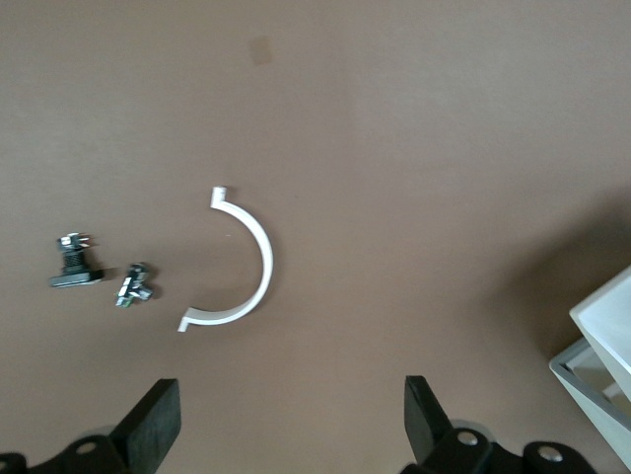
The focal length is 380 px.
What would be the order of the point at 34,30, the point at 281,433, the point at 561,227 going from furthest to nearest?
the point at 281,433 > the point at 561,227 > the point at 34,30

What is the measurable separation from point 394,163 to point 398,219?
0.234 feet

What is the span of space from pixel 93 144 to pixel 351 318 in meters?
0.391

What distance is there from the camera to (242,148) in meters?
0.466

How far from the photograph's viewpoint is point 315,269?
0.501 metres

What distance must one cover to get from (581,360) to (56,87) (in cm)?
74.8

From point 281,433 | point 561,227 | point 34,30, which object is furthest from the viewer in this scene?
point 281,433

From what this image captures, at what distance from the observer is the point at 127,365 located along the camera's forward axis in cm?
52.0

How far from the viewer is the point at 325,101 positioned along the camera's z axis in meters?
0.458

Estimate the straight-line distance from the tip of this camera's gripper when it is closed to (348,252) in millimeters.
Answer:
340

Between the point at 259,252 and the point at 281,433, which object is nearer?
the point at 259,252

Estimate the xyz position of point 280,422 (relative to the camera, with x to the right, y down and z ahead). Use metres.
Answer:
(-0.055, 0.259, 0.546)

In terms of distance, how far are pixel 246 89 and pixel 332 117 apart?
4.21 inches

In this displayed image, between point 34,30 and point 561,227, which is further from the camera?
point 561,227

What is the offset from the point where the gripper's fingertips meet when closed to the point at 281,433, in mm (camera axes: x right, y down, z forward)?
(-43, 214, 385)

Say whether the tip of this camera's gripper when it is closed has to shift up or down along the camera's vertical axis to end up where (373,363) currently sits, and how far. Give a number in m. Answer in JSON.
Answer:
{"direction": "down", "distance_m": 0.108}

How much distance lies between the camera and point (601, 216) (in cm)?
49.8

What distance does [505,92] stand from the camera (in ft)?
1.517

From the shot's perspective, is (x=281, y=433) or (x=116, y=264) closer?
(x=116, y=264)

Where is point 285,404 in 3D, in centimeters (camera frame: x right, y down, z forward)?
(-4.7, 23.1, 54.0)

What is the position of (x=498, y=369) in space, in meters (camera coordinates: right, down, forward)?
(0.256, 0.183, 0.540)

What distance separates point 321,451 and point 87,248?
1.413 feet

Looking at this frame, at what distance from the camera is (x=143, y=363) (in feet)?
1.705

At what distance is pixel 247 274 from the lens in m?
0.499

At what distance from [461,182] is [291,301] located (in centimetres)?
26.9

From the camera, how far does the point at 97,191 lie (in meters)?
0.470

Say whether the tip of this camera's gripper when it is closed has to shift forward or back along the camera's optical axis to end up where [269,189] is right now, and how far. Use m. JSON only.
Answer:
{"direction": "forward", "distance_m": 0.313}
